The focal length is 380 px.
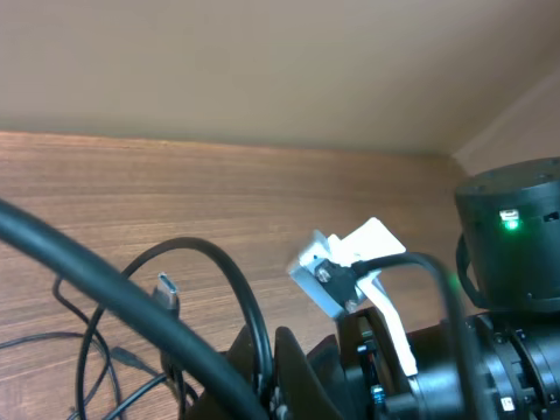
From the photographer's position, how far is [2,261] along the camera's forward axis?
34.6cm

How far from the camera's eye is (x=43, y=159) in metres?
0.43

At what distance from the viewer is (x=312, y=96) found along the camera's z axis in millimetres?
592

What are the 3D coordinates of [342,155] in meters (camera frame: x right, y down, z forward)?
(0.117, -0.102, 0.719)

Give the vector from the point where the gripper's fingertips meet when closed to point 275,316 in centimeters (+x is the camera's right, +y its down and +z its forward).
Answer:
(-0.2, 9.2, 35.3)

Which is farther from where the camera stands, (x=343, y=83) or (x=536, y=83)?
(x=536, y=83)

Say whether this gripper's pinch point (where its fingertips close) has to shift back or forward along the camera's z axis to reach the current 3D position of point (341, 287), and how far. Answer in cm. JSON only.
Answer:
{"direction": "forward", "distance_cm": 9.0}

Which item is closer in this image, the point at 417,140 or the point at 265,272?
the point at 265,272

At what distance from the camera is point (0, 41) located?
36.2 cm

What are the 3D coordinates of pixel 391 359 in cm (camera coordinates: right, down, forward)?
(4.8, 6.5, 16.5)

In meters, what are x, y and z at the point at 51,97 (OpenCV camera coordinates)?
(-0.266, -0.131, 0.431)

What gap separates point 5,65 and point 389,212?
1.923 ft

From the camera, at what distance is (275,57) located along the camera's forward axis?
0.51 m

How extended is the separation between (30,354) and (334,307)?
282mm

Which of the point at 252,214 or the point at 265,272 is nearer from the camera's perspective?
the point at 265,272

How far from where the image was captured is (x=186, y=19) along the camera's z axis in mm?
416

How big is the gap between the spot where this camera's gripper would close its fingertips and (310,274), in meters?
0.09

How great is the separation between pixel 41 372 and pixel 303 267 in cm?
27.1

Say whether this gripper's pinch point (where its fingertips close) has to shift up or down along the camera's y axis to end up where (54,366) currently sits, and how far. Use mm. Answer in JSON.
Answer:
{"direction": "down", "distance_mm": 101}

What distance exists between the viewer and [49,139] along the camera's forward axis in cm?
44.6

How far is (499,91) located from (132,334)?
823 mm

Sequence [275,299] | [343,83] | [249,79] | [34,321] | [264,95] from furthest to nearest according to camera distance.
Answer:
[343,83]
[264,95]
[249,79]
[275,299]
[34,321]

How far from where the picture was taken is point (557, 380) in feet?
0.53

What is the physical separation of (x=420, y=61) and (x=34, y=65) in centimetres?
55.0

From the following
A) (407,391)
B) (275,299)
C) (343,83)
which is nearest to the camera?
(407,391)

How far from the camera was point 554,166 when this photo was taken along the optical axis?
0.576 ft

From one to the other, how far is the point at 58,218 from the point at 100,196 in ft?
0.17
